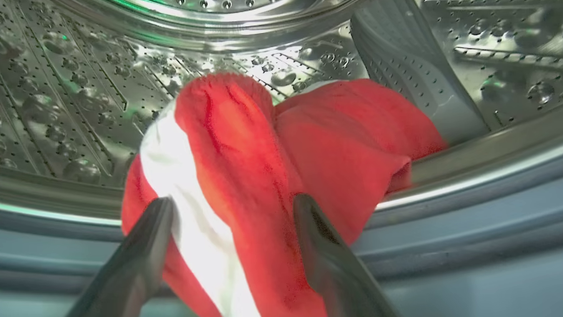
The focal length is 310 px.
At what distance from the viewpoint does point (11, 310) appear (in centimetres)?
12.1

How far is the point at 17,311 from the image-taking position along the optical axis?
12.2cm

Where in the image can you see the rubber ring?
(467, 227)

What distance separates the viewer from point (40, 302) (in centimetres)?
12.9

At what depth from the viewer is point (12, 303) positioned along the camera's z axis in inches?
4.84
